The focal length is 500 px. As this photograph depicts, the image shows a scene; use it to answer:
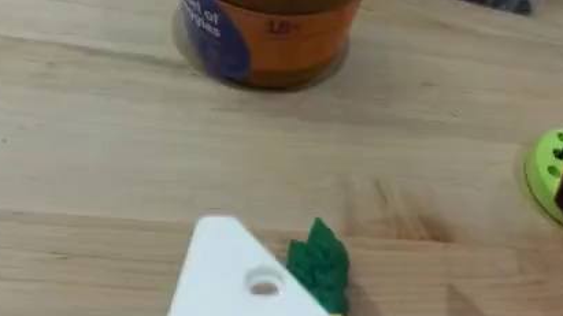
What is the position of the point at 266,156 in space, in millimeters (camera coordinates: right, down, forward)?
(-10, -1, 335)

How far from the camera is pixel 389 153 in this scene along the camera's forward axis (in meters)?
0.352

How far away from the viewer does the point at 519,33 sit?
18.47 inches

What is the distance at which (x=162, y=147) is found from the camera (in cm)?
32.8

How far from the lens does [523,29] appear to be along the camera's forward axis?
1.560 feet

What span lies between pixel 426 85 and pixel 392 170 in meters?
0.101

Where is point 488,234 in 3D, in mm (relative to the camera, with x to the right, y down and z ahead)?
(137, 51, 320)

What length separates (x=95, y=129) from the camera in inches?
12.95

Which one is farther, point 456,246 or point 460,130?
point 460,130

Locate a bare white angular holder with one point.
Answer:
(240, 308)

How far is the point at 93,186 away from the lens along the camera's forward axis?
0.996ft

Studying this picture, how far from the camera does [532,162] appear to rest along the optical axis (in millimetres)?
348

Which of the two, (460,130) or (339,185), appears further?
(460,130)

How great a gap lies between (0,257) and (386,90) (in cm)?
27.9

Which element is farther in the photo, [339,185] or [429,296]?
[339,185]

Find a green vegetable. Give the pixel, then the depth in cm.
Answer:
(319, 272), 26.2 cm

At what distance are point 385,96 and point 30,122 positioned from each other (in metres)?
0.246

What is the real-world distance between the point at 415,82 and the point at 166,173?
0.213m

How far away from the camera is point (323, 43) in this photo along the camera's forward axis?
34.0 cm
